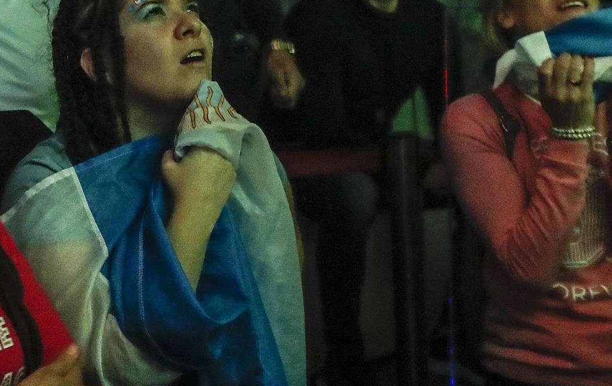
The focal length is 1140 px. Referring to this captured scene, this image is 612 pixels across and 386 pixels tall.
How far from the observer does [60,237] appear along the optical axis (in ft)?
4.67

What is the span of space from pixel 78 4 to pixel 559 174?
2.37ft

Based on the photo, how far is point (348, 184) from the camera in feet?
7.50

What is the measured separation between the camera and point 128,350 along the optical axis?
4.64 ft

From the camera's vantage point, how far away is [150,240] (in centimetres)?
143

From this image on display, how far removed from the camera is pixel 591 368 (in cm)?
171

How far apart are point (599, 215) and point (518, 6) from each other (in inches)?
14.3

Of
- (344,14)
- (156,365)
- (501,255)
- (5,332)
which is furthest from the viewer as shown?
(344,14)

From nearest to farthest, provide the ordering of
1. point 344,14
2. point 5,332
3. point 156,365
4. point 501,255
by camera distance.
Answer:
point 5,332, point 156,365, point 501,255, point 344,14

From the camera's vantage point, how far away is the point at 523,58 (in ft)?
5.73

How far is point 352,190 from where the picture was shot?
2.29 m

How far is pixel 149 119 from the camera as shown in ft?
5.05

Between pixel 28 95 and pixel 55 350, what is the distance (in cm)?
48

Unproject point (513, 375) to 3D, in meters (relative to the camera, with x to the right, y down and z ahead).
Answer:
(0.31, 0.27, 1.75)

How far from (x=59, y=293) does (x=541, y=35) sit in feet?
2.69

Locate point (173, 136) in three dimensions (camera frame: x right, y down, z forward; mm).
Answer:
(-180, -76, 1534)

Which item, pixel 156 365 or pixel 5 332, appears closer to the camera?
pixel 5 332

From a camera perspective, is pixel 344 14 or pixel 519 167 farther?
pixel 344 14

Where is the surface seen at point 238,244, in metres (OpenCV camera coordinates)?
(-0.09, 0.07, 1.51)

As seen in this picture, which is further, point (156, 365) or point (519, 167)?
point (519, 167)

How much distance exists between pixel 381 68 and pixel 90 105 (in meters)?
1.12

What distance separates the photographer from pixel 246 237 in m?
1.54

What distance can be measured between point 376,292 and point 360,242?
0.13m
